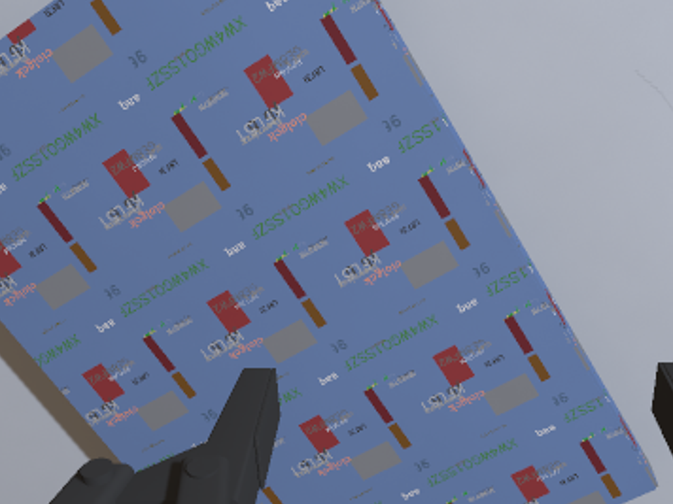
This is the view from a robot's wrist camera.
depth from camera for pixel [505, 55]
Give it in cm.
24.5 centimetres
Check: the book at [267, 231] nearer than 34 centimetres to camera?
yes
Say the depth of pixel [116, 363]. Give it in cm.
28.1 centimetres
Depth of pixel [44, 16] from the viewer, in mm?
245 millimetres
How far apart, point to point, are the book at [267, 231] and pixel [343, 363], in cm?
4.9 centimetres
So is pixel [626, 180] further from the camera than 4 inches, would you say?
yes
